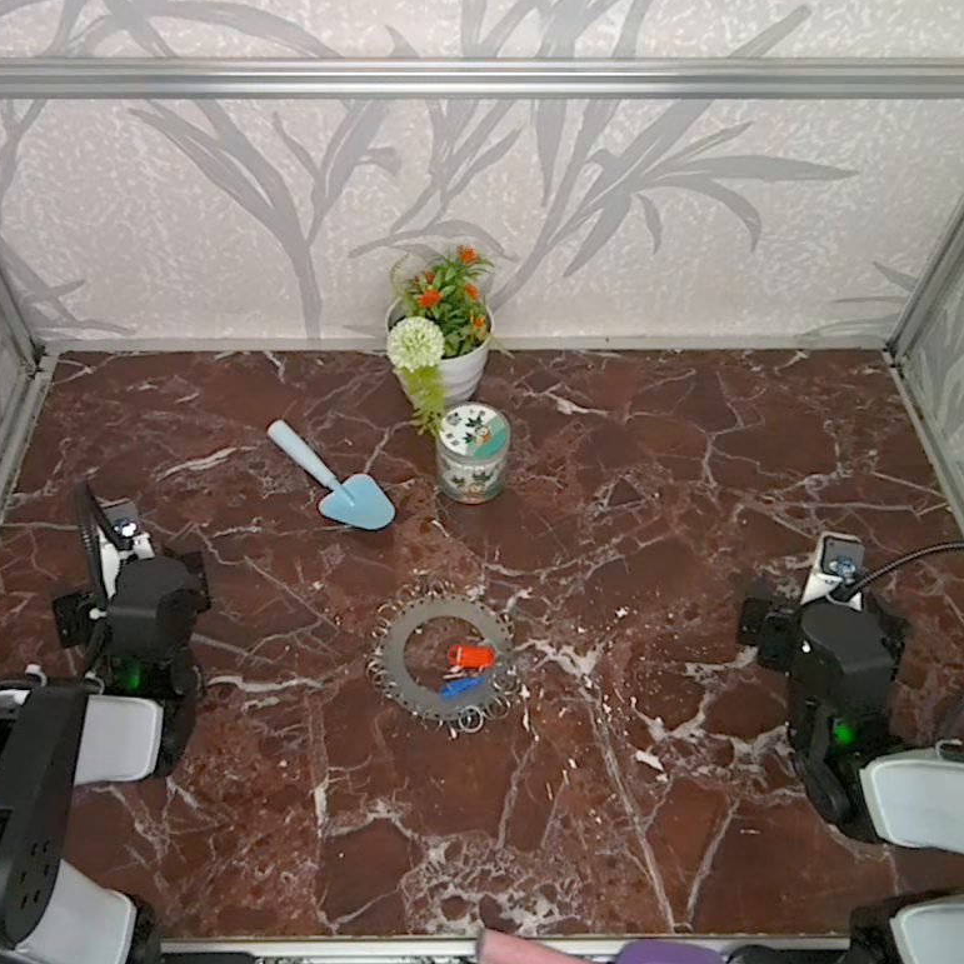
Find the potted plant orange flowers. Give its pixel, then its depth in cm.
(440, 324), 106.0 cm
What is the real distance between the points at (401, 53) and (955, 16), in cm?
57.2
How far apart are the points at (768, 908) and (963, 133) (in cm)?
85.3
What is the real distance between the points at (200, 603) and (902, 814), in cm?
61.9
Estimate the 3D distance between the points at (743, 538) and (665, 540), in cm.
8.9
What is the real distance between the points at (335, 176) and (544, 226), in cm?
26.8
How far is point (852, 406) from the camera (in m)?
1.186
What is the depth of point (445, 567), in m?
1.021
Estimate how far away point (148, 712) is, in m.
0.671
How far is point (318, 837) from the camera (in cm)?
84.1
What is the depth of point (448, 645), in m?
0.961
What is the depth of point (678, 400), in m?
1.187
